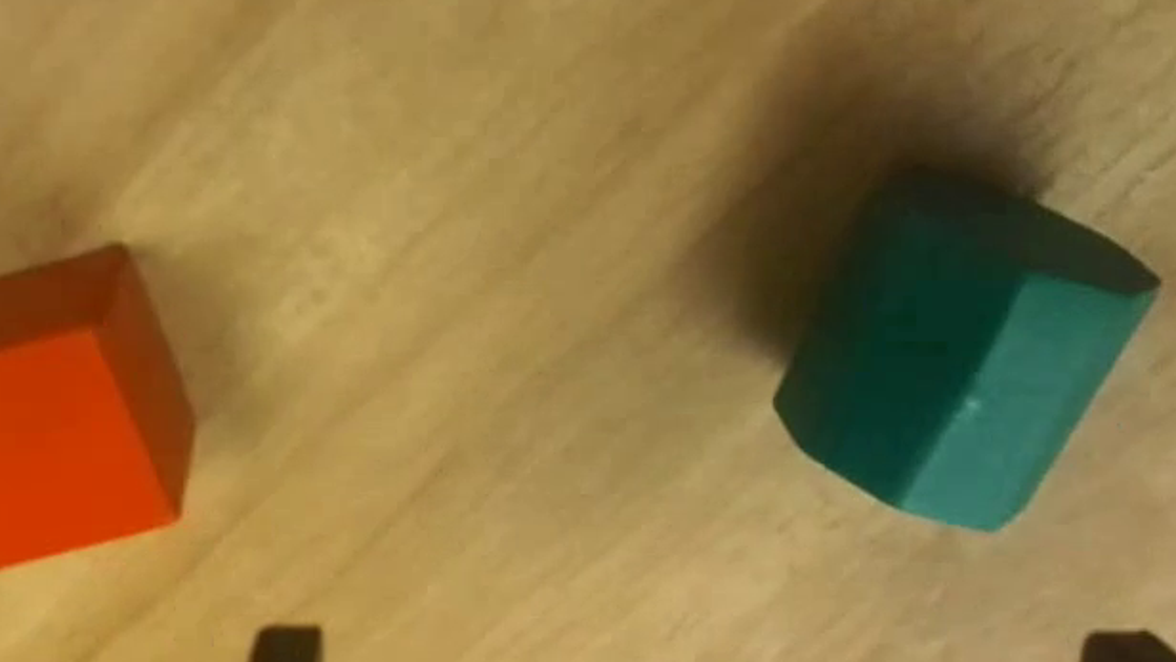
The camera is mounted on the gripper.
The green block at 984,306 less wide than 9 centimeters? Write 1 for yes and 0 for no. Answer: 1
